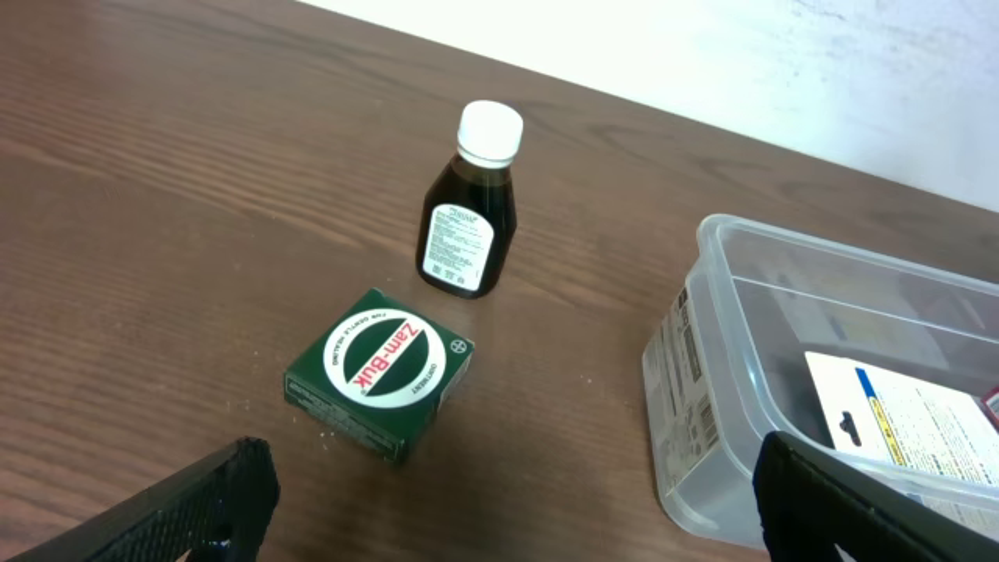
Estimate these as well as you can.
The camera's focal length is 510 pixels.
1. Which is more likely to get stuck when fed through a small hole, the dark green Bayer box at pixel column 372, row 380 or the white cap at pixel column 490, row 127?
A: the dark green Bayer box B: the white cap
A
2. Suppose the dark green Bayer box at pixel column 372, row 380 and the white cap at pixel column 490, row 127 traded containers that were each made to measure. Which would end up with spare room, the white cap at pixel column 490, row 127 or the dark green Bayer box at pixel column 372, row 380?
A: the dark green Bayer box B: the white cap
B
